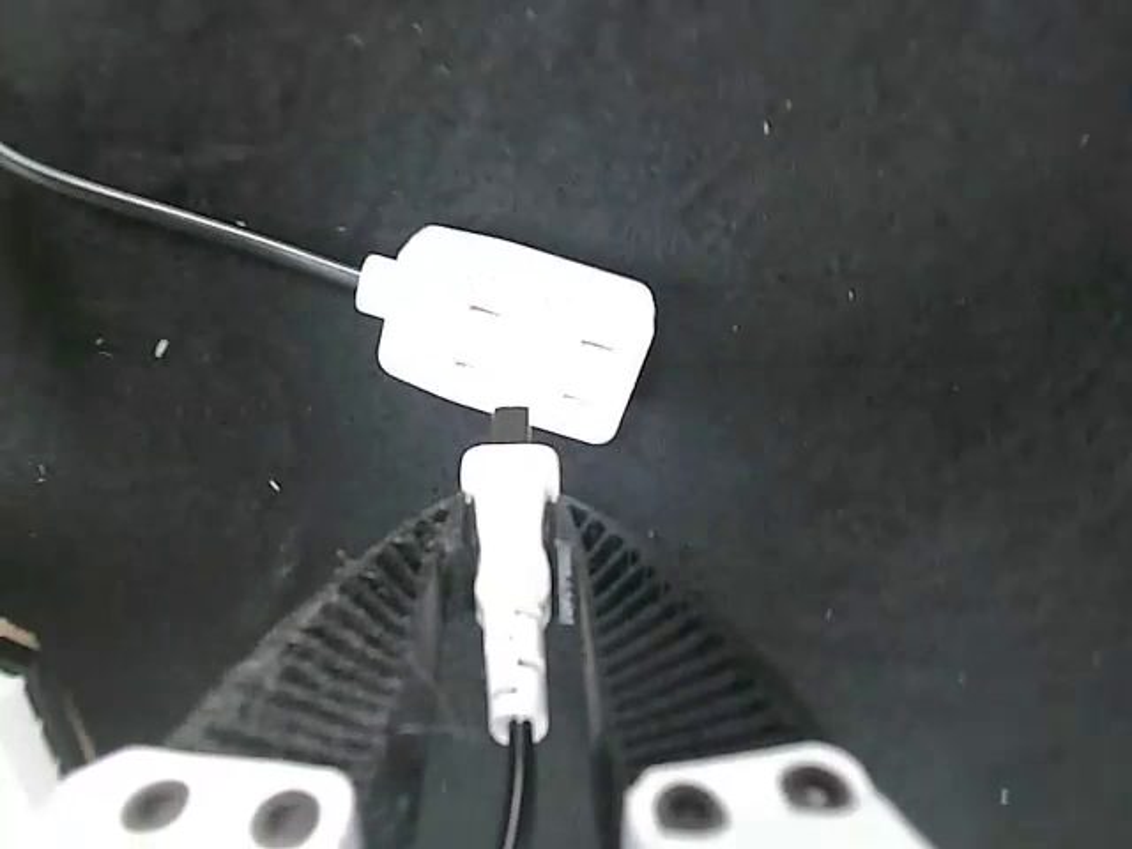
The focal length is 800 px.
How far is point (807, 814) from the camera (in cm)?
7.3
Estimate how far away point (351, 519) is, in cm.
19.0
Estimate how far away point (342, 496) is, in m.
0.19
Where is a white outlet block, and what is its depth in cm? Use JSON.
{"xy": [515, 345], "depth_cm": 15.1}
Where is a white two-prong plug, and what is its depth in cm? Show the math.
Location: (510, 483)
Endpoints: (510, 444), (510, 724)
Span in the image = 724 − 444 = 280 px
True span ≈ 4.4 cm
Depth = focal length × true span / span in the image = 800 × 4.4 / 280 = 12.6 cm
